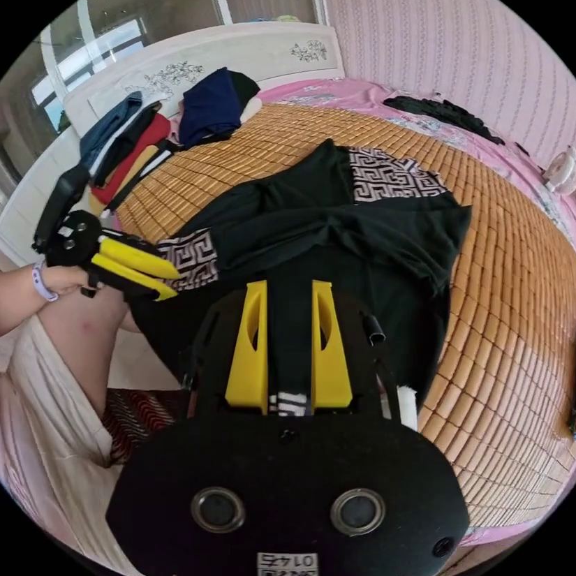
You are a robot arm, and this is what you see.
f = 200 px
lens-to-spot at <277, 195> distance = 33.9 centimeters.
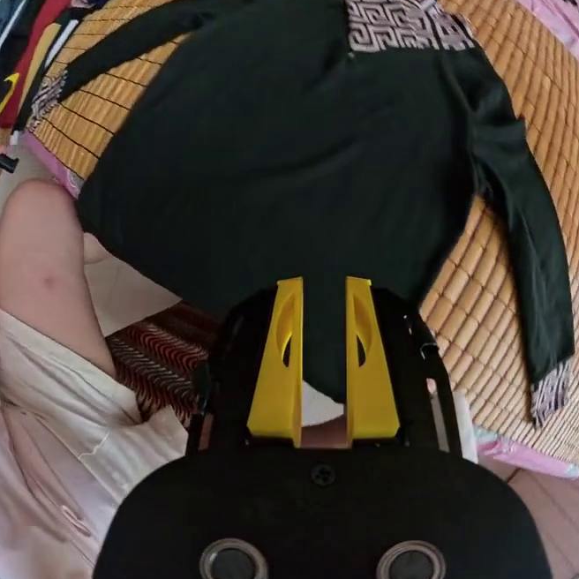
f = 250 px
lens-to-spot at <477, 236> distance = 26.1 centimeters.
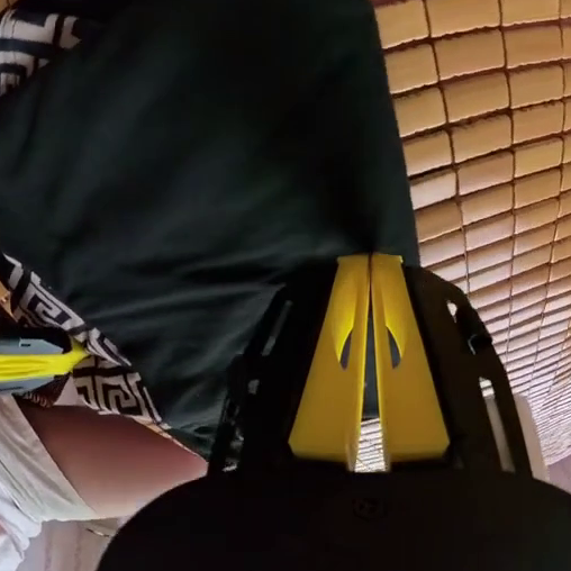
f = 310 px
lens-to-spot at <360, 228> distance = 18.9 centimeters.
